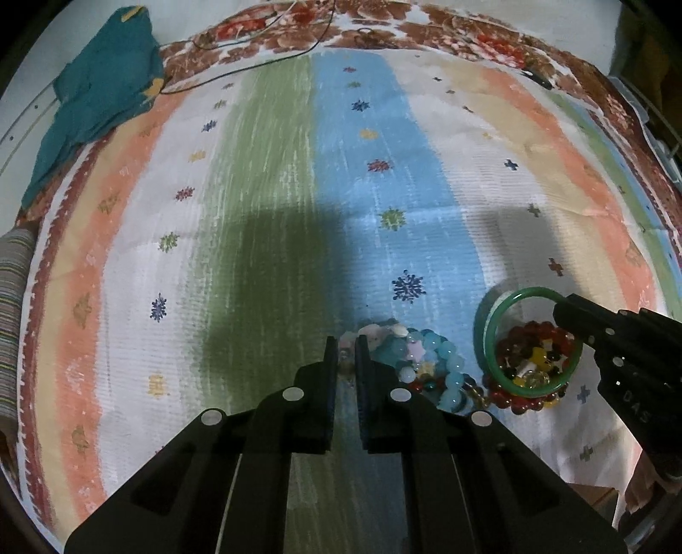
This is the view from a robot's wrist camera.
Q: Estimate the camera's range to the spot at pixel (255, 160).
A: 23 cm B: 15 cm
A: A: 23 cm
Q: the spot at pixel (501, 310) vs the spot at pixel (399, 121), which is further away
A: the spot at pixel (399, 121) B: the spot at pixel (501, 310)
A: A: the spot at pixel (399, 121)
Q: Find the depth of the spot at pixel (273, 67).
A: 15 cm B: 32 cm
A: B: 32 cm
Q: Of the two, the spot at pixel (192, 291) and the spot at pixel (501, 98), which one is farther back?
A: the spot at pixel (501, 98) B: the spot at pixel (192, 291)
A: A: the spot at pixel (501, 98)
Q: Say how far the spot at pixel (501, 310) is from the spot at pixel (399, 121).
A: 15 cm B: 51 cm C: 22 cm D: 34 cm
A: C: 22 cm
Q: Give the depth of the spot at pixel (223, 88) relative to the camera.
A: 147 cm B: 30 cm C: 86 cm D: 51 cm
A: B: 30 cm
Q: What's the 3D distance the spot at pixel (223, 88) to the spot at pixel (192, 291)?
A: 34 cm B: 16 cm
A: A: 34 cm
